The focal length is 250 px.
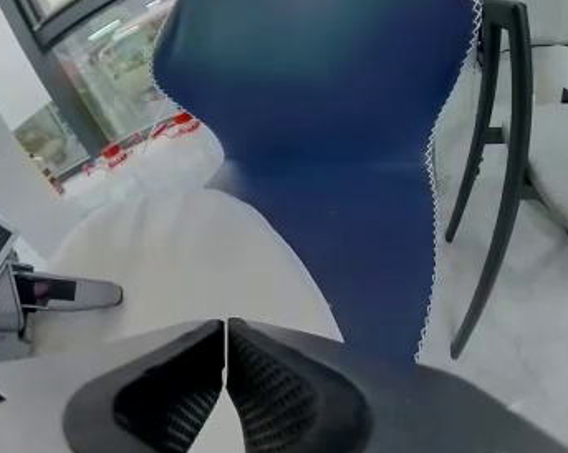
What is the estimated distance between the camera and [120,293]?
234mm

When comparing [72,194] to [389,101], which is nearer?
[389,101]

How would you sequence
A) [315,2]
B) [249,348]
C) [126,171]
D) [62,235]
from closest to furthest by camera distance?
1. [249,348]
2. [315,2]
3. [126,171]
4. [62,235]

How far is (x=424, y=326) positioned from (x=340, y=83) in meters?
0.285

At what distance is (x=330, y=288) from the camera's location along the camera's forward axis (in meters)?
0.265

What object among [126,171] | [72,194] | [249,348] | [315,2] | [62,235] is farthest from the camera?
[72,194]

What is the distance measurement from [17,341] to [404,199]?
0.456m

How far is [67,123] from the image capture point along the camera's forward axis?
88.4 cm

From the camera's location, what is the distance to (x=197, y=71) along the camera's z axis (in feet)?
1.123

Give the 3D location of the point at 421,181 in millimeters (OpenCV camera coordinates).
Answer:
(186, -56, 324)

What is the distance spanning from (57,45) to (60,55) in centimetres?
5.1

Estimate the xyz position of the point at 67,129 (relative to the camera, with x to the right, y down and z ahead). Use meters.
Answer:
(-1.098, -0.480, 0.908)

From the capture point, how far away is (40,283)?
168mm

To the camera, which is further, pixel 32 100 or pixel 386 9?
pixel 32 100

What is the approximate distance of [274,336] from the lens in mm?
90

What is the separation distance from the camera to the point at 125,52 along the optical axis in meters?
0.814

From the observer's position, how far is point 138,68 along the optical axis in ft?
2.937

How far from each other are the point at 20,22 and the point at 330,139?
1.342 m

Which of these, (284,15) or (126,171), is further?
(126,171)

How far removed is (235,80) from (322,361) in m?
0.384

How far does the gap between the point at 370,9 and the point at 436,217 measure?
0.249 meters

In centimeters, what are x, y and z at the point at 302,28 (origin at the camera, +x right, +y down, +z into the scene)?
(3.5, -24.7, 26.2)

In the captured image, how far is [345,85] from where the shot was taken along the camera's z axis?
292 millimetres
